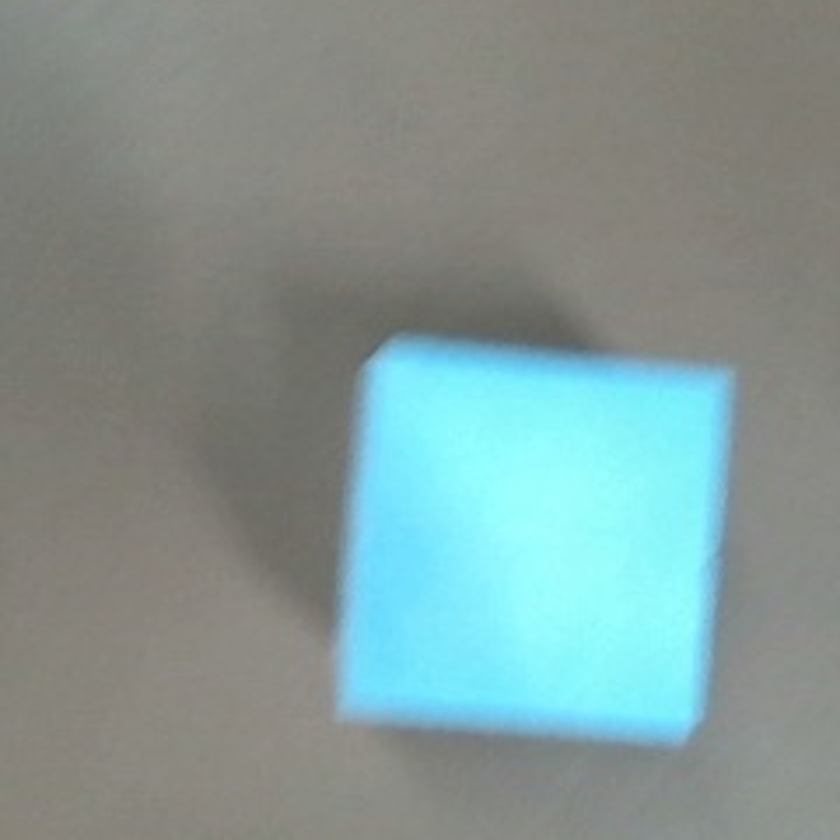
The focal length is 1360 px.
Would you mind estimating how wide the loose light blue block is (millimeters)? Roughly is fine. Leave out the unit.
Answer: 63
